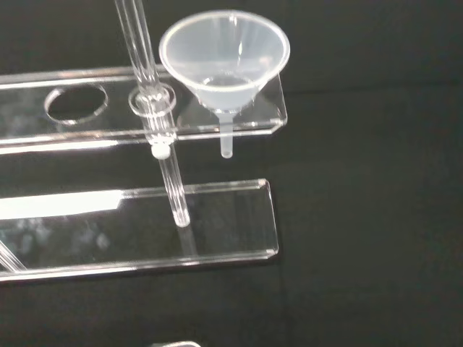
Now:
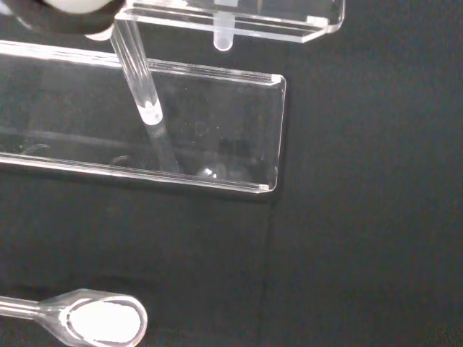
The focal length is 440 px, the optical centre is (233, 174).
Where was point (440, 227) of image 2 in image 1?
[401, 256]
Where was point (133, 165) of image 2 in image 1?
[175, 255]
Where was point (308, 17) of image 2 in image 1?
[270, 119]
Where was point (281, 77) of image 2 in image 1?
[264, 180]
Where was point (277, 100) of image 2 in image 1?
[265, 195]
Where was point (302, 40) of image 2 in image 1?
[270, 132]
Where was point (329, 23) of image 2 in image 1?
[281, 119]
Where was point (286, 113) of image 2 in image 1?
[274, 202]
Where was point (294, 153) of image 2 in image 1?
[286, 227]
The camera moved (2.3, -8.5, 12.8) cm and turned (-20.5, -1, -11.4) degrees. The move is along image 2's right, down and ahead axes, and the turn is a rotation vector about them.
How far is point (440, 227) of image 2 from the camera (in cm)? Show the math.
Same point in image 1: (401, 256)
Lens distortion: small
Corrected for the turn = (401, 256) rotated by (20.5, 1, 11.4) degrees = (403, 130)
Disparity in y = 130 - 227 = -97 px
Pixels from centre = 130 - 174 = -44 px
Depth = (focal length * move down - pixels from centre * move ahead) / disparity = (440 * (-8.5) - (-44) * 12.8) / (-97) = (-3740 - (-563.2)) / (-97) = -3176.8 / (-97) = 32.8 cm
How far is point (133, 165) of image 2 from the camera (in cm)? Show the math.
Same point in image 1: (175, 255)
Lens distortion: small
Corrected for the turn = (175, 255) rotated by (20.5, 1, 11.4) degrees = (184, 84)
Disparity in y = 84 - 165 = -81 px
Pixels from centre = 84 - 174 = -90 px
Depth = (focal length * move down - pixels from centre * move ahead) / disparity = (440 * (-8.5) - (-90) * 12.8) / (-81) = (-3740 - (-1152)) / (-81) = -2588 / (-81) = 32.0 cm
